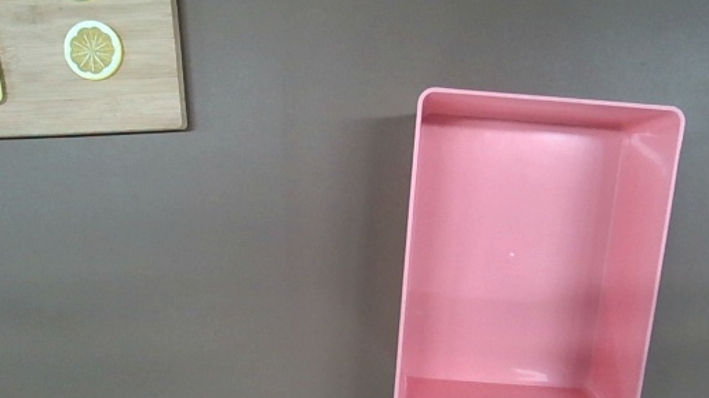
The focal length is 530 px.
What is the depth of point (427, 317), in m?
0.605
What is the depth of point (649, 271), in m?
0.511
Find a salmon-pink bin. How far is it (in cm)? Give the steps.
Pixel: (540, 211)
Edge pixels: (406, 254), (660, 275)
Span in pixels = √((660 - 406)² + (275 - 254)²) = 255 px
Physical span ≈ 25.4 cm
Distance from the camera = focal length · physical span / span in pixels = 530 · 25.4 / 255 = 52.8 cm
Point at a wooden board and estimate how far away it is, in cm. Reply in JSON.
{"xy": [51, 101], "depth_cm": 56.3}
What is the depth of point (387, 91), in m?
0.567
